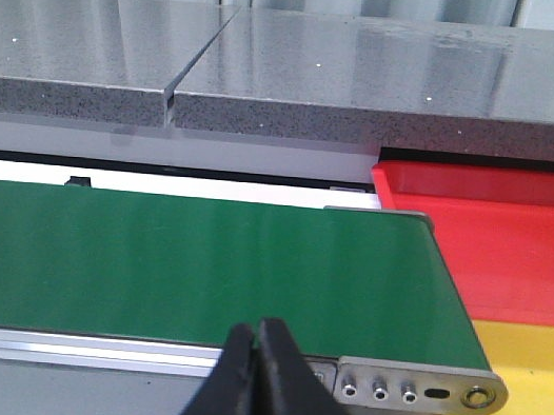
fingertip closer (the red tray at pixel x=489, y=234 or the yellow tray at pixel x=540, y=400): the yellow tray
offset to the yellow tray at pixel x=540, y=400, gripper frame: right: 0.17 m, down: 0.15 m and forward: 0.17 m
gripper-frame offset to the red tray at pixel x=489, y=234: right: 0.22 m, down: 0.11 m and forward: 0.36 m
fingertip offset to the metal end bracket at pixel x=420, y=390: right: 0.08 m, down: 0.09 m and forward: 0.11 m
